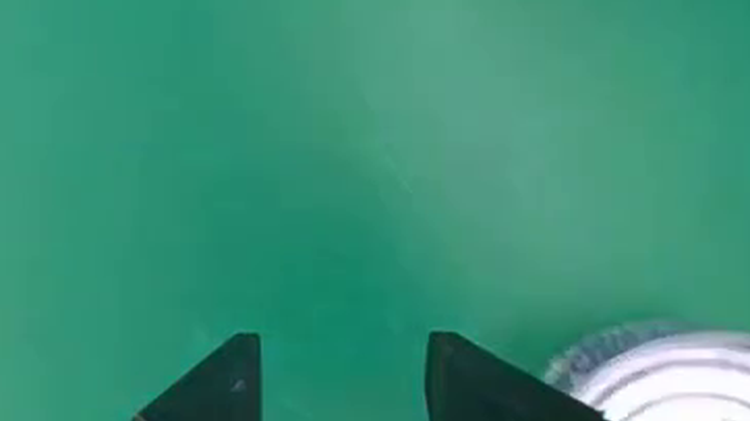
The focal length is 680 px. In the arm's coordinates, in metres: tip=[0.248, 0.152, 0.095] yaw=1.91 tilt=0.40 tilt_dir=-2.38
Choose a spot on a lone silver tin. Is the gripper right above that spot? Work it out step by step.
Lone silver tin: at (736, 417)
Spot straight below the gripper: (366, 315)
Gap right in the picture: about 0.092 m
Gap up in the picture: about -0.023 m
Picture right, in the arm's axes = (cos(yaw), sin(yaw)) = (cos(1.91), sin(1.91)) = (-0.333, 0.943)
Picture up, in the arm's axes = (-sin(yaw), cos(yaw)) = (-0.943, -0.333)
Move = gap right * picture right + gap up * picture up = 0.092 * (-0.333, 0.943) + (-0.023) * (-0.943, -0.333) = (-0.009, 0.094) m
Target = tip + move = (0.248, 0.152) + (-0.009, 0.094) = (0.239, 0.246) m
Length of the move = sqrt((-0.009)^2 + 0.094^2) = 0.094 m
Lined up (within 0.02 m)? 0.094 >= 0.02, so no
